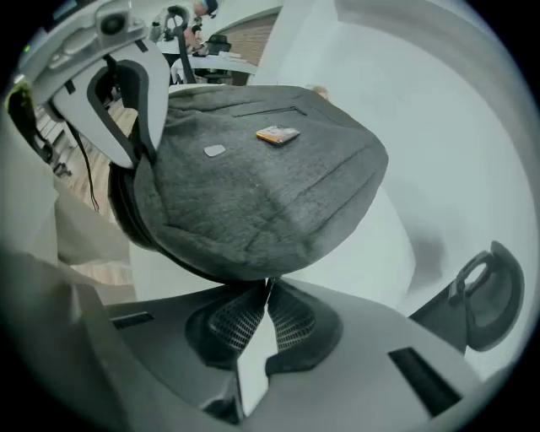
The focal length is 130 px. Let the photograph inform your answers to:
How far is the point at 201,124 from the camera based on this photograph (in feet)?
0.44

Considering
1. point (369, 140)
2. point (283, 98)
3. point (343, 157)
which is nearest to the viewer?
point (343, 157)

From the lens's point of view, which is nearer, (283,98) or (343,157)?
(343,157)

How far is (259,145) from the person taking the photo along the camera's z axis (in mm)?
152

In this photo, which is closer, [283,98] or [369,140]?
[369,140]

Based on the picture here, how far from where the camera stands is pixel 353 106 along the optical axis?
0.45m

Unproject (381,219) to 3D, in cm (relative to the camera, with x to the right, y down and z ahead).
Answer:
(28.3, 1.4, 26.1)

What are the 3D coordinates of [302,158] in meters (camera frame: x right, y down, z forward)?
(0.042, -0.072, 0.152)

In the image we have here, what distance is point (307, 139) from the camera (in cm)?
17.5

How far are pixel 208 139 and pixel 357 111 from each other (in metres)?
0.71

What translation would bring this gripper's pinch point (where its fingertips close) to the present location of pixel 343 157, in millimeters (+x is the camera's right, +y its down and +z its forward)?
(116, -136, 56)

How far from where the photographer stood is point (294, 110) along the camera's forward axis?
0.23m

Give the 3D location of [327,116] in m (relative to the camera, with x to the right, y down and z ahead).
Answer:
(0.131, -0.221, 0.231)

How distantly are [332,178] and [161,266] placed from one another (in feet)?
0.78

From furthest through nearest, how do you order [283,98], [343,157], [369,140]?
[283,98], [369,140], [343,157]

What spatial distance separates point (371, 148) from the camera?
19.4cm

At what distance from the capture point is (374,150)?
0.19 metres

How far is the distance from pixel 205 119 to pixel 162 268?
0.20 m

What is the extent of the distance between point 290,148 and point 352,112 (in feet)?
2.09

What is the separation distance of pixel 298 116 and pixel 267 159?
0.559 feet

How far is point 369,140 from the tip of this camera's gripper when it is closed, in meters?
0.32

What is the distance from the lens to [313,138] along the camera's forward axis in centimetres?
17.7

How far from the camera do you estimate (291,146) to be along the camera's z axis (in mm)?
164

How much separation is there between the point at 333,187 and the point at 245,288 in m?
0.13
